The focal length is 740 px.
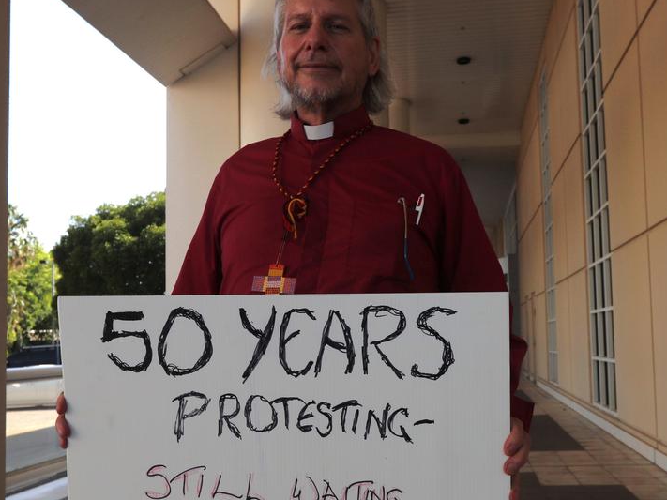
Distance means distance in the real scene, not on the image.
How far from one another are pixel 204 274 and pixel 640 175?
15.6ft

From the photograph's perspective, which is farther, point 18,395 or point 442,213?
point 18,395

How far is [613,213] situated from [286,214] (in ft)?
18.6

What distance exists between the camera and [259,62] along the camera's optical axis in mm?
7197

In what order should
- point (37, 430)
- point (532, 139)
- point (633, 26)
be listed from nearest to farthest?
point (633, 26) < point (37, 430) < point (532, 139)

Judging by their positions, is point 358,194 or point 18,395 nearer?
point 358,194

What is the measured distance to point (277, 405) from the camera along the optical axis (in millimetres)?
1049

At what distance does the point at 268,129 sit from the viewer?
6887 mm

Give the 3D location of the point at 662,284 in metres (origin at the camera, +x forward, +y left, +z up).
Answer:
(4.89, -2.23, -0.24)

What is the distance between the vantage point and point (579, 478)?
16.2 ft

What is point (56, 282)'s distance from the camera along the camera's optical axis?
44.8 meters

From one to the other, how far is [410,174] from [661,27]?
4.24 meters

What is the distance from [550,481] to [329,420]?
4.34 m

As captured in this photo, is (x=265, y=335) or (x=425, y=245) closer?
(x=265, y=335)

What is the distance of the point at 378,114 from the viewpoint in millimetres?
1527

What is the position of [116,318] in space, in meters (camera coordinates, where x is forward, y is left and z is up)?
(1.11, 0.32, -0.10)

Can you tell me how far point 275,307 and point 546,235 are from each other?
11409mm

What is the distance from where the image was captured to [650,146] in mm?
5099

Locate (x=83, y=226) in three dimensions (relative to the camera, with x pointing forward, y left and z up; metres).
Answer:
(40.09, 13.32, 1.22)

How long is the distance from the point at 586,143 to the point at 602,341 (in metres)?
2.12

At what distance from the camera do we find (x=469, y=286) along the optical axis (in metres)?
1.28

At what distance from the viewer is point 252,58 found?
23.7ft

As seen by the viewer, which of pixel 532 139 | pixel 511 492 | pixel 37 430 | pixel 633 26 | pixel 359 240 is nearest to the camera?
pixel 511 492
